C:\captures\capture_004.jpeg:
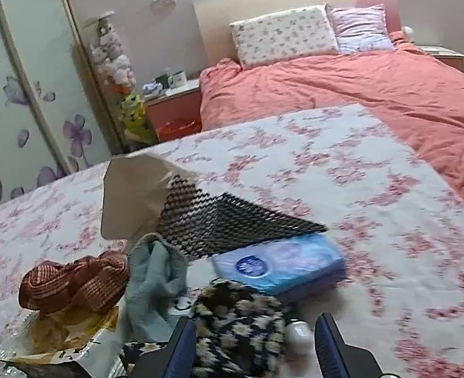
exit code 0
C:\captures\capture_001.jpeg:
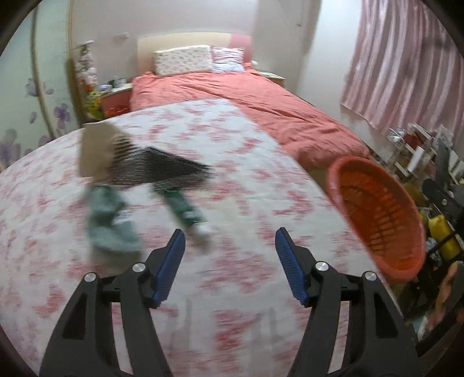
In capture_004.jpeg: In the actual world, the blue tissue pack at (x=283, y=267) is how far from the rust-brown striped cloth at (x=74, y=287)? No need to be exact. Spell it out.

thirteen centimetres

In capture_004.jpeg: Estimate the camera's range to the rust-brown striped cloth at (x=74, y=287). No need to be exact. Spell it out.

eighteen centimetres

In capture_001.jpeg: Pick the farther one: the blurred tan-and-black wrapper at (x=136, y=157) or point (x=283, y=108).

point (x=283, y=108)

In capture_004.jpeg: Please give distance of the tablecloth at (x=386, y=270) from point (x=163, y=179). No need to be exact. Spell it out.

nineteen centimetres

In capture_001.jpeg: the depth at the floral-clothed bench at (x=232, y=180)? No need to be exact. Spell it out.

twenty-two centimetres

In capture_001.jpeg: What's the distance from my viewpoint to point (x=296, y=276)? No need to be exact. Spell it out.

eight centimetres

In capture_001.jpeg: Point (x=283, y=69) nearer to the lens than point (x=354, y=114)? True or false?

false

